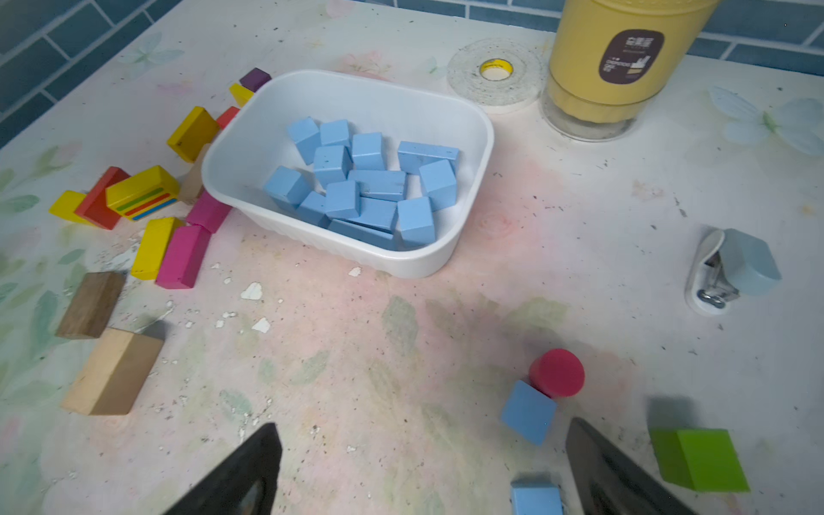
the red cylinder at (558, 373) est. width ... 3 centimetres.
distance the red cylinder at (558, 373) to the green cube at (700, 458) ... 9 centimetres.
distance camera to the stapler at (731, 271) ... 21 centimetres.
